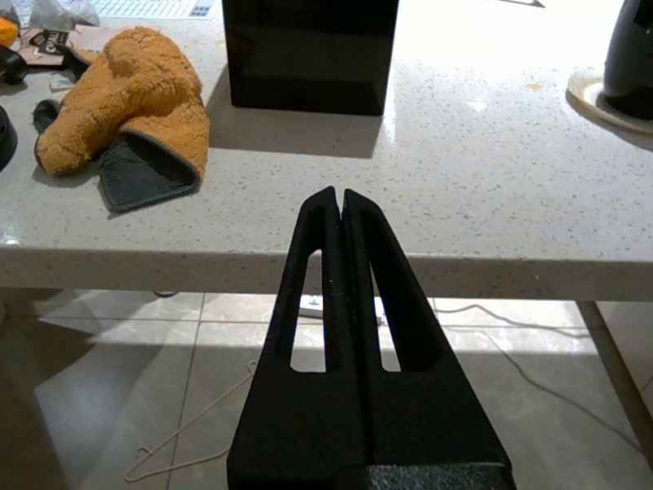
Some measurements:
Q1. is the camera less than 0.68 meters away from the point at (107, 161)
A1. yes

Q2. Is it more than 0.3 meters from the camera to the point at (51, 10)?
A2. yes

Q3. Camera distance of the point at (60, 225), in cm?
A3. 34 centimeters

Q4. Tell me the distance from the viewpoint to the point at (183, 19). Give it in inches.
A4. 23 inches

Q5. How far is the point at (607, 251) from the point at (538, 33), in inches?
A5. 14 inches

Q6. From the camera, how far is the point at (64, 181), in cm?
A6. 37 centimeters

